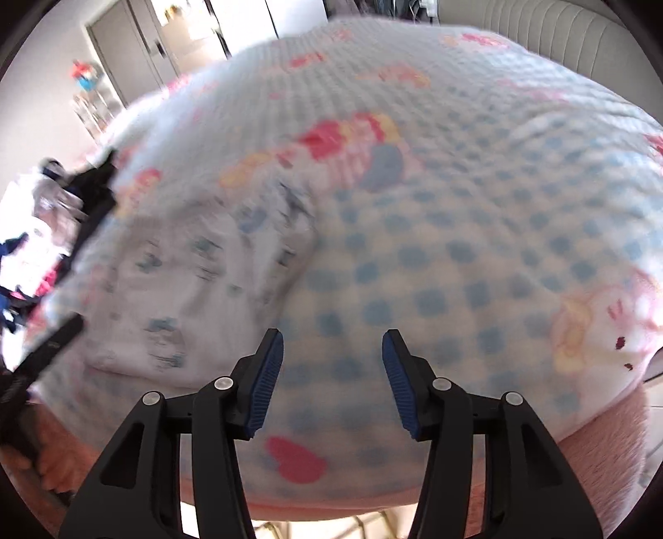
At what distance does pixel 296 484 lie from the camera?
0.359 ft

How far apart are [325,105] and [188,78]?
0.99 m

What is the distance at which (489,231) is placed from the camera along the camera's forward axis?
145mm

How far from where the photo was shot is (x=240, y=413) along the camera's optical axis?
2.57 inches

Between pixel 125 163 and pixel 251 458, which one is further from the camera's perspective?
pixel 125 163

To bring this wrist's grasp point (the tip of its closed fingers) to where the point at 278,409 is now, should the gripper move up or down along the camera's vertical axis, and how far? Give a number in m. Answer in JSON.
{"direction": "down", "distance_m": 0.045}

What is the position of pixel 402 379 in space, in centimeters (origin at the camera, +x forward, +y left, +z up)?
(8.2, -2.6, -3.9)

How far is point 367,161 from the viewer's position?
0.22 m

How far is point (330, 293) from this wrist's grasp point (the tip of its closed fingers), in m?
0.04

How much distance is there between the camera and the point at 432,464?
0.145 ft

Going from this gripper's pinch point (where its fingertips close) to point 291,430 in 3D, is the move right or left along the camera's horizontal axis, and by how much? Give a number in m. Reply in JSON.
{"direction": "left", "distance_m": 0.023}

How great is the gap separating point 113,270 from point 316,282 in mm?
245

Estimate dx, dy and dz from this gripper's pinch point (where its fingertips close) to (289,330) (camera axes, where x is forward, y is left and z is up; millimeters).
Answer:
(22, 26, 0)

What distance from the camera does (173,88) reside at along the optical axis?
760mm

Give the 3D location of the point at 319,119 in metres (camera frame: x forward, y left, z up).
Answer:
(0.312, 0.015, 0.211)

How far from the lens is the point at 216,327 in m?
0.16

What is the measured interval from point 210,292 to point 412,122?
0.29 m

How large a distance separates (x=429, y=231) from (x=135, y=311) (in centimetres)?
24.9

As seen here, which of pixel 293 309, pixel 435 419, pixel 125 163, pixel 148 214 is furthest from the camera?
pixel 125 163

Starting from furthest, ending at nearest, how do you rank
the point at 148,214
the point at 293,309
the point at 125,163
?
the point at 125,163 → the point at 148,214 → the point at 293,309

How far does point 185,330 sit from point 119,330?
0.10 metres

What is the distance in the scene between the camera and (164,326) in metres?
0.16

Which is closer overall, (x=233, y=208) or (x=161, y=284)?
(x=161, y=284)

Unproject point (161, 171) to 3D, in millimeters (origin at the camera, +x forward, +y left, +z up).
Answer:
(355, 299, 176)

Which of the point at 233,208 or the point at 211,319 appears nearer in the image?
the point at 211,319

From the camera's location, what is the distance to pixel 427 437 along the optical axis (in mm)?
60

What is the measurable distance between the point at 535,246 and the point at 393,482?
0.555ft
